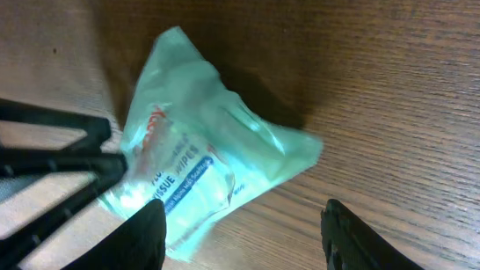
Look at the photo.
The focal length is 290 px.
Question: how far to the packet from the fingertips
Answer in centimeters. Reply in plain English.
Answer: 3 cm away.

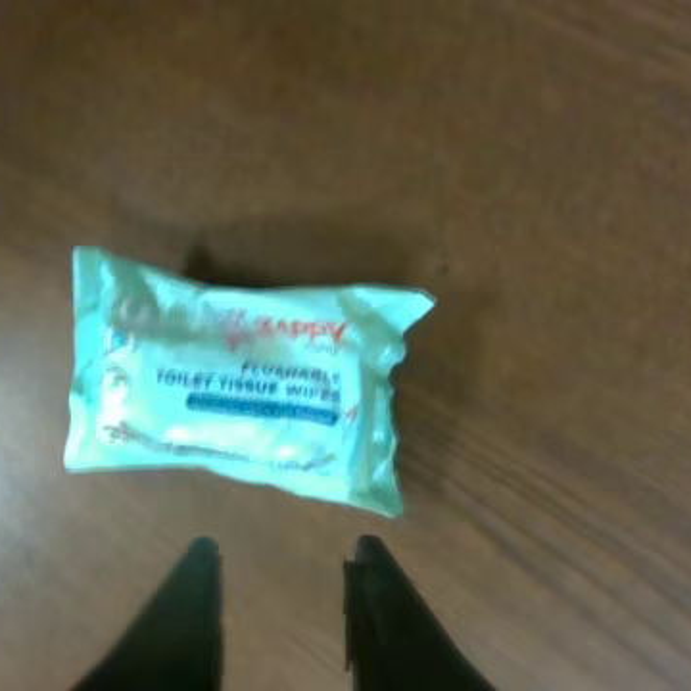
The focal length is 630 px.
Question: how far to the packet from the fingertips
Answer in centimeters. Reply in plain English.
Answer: 11 cm away.

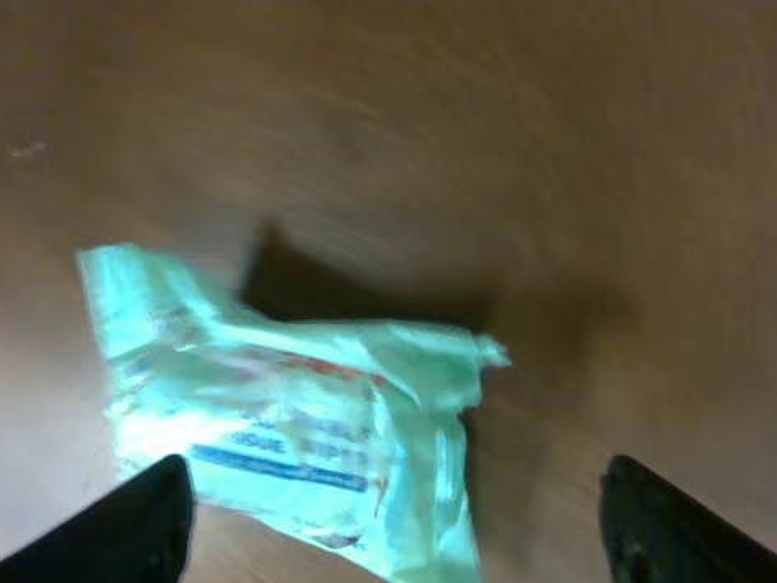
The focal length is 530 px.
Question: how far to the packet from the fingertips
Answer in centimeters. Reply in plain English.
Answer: 4 cm away.

